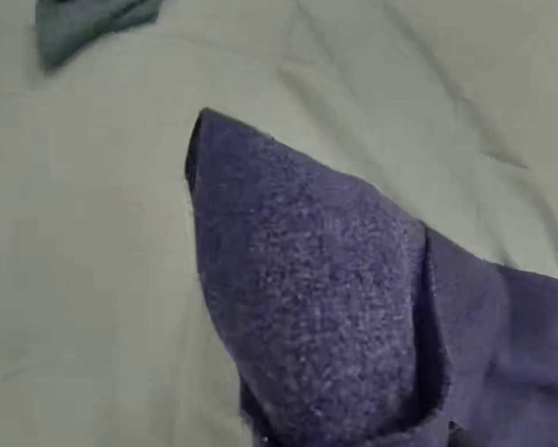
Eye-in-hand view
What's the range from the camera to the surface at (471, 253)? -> 19.2 centimetres
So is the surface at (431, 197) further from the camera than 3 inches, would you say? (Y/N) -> Y
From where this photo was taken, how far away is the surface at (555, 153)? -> 23.4 centimetres
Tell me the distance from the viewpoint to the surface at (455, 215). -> 20.0 centimetres
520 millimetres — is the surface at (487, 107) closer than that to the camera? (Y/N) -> Y
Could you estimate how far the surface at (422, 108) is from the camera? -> 22.6 centimetres
